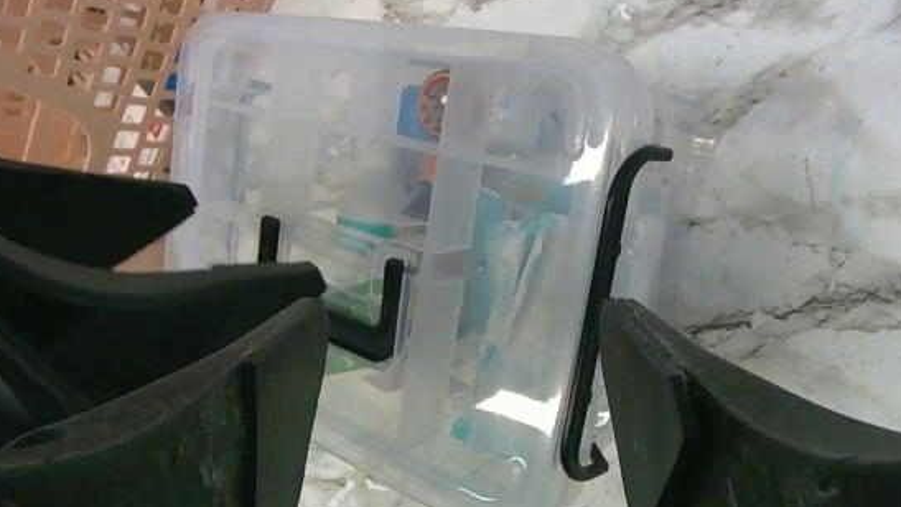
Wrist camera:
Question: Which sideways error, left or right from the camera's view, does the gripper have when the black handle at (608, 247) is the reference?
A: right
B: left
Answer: B: left

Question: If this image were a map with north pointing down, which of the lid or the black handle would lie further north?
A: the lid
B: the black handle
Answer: B: the black handle

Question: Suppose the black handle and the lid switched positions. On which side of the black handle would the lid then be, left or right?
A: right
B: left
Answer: A: right

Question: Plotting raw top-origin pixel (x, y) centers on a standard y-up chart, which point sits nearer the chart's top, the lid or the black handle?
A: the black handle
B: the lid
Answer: A: the black handle

